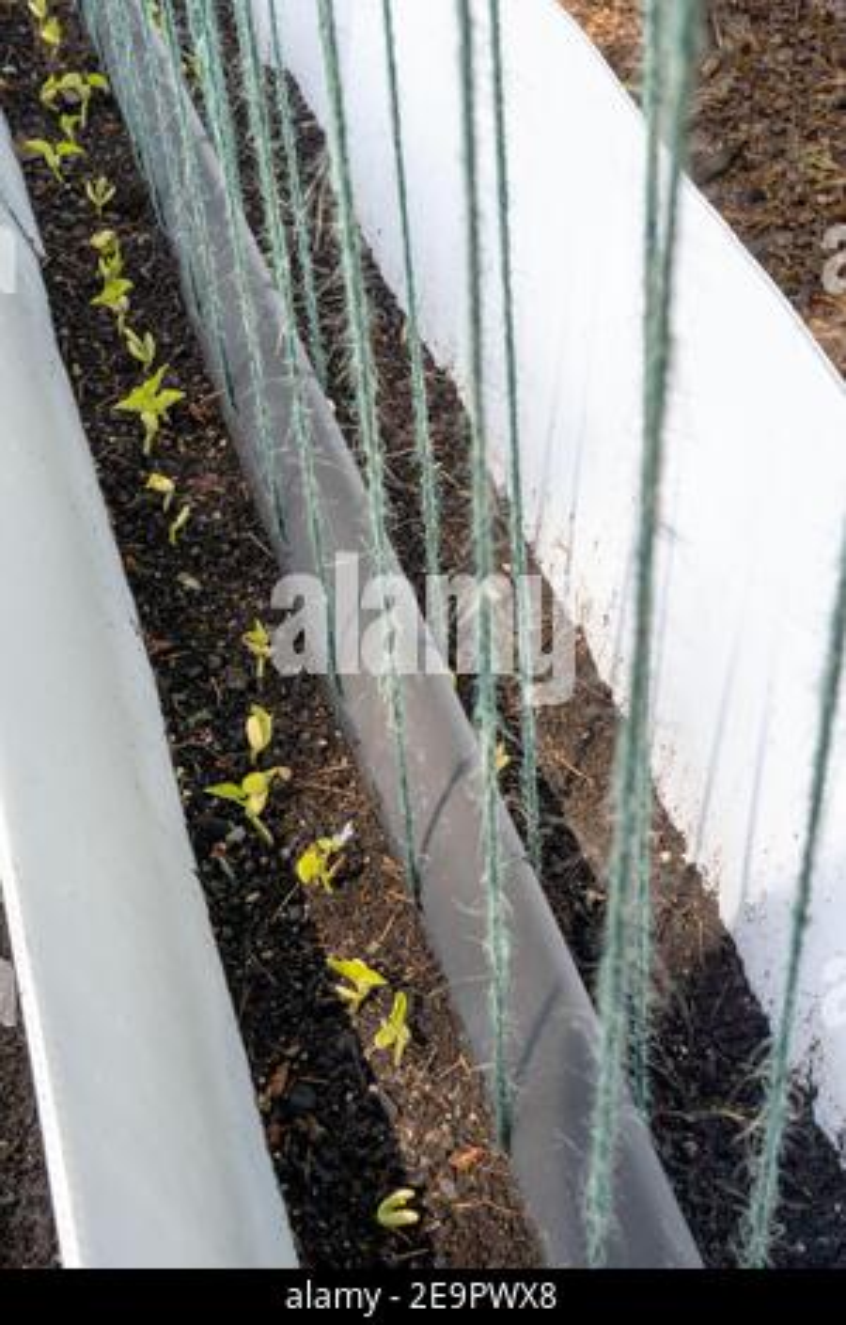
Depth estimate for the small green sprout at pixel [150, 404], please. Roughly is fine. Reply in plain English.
The depth of the small green sprout at pixel [150, 404] is 1.3 meters.
